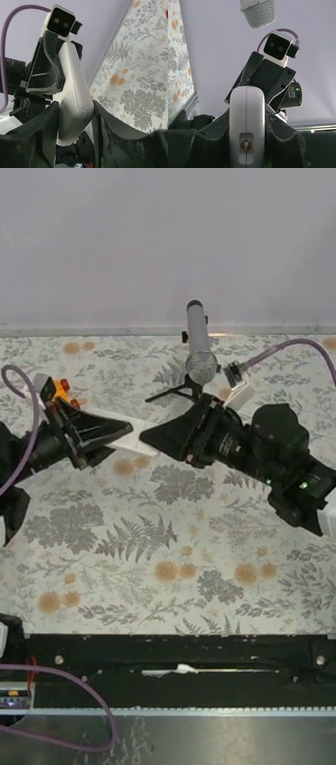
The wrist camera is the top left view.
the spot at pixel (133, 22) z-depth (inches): 22.2
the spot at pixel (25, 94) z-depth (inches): 12.2
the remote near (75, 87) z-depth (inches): 5.1
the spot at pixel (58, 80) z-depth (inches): 6.0
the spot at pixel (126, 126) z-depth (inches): 3.3
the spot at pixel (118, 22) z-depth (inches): 27.9
